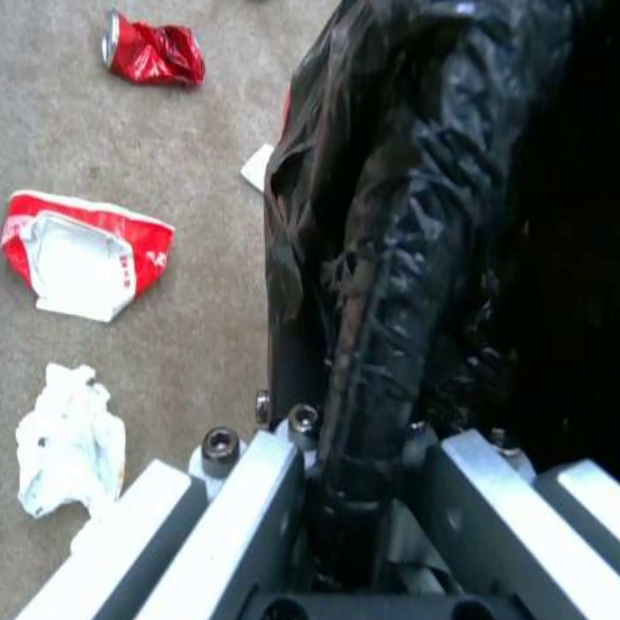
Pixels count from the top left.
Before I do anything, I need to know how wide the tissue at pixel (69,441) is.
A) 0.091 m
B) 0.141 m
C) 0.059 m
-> A
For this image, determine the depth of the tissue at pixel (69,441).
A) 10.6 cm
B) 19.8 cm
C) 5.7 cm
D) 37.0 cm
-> D
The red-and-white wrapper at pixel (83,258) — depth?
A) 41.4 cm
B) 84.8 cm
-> A
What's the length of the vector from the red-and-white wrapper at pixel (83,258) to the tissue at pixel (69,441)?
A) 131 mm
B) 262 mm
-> A
